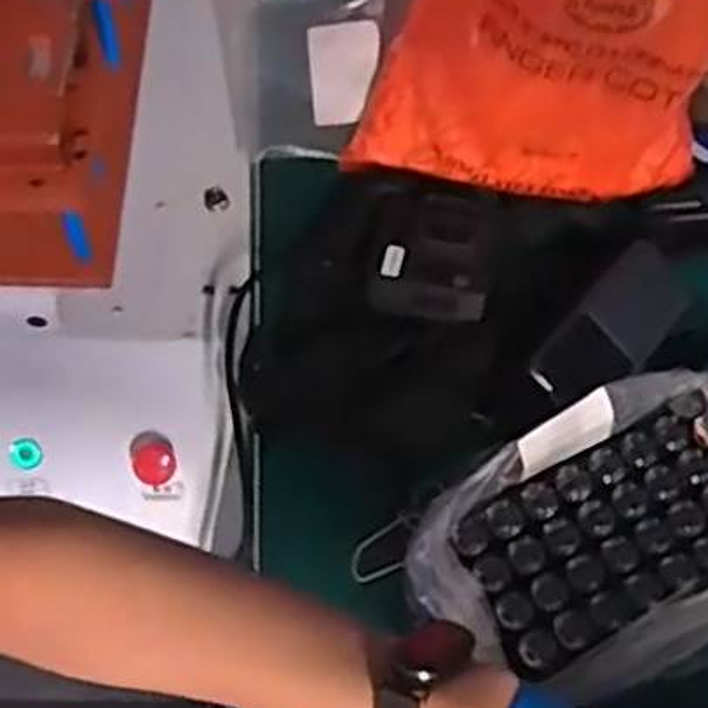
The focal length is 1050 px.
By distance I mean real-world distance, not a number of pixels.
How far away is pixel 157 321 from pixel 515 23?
0.960ft

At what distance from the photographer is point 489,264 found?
0.666 meters

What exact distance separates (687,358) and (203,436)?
1.037 ft

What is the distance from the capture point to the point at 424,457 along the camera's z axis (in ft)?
2.107

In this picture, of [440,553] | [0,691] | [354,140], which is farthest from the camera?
[0,691]

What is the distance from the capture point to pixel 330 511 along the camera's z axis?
2.095 feet

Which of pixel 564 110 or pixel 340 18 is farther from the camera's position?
pixel 340 18

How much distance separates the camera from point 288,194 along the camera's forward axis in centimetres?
73.4

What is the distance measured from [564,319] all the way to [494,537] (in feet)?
0.443

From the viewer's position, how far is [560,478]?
23.85 inches

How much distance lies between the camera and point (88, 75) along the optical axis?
638mm

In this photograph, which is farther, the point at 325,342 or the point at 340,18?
the point at 340,18

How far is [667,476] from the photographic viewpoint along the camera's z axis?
60.8 cm

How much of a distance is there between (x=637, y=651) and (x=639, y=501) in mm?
87

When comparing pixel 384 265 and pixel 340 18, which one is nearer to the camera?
pixel 384 265

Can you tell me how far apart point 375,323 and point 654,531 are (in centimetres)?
20.8

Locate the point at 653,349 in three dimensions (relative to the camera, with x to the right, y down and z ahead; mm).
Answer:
(181, -2, 640)

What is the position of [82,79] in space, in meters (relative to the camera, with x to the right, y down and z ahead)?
(-0.163, -0.164, 0.629)

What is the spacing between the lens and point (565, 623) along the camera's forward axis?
0.562m

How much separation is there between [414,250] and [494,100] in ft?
0.416

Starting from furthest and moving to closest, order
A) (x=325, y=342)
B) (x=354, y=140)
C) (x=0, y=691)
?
(x=0, y=691), (x=354, y=140), (x=325, y=342)

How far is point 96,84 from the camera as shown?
25.56 inches

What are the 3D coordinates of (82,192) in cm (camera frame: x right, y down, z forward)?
(-15.6, -9.2, 60.0)
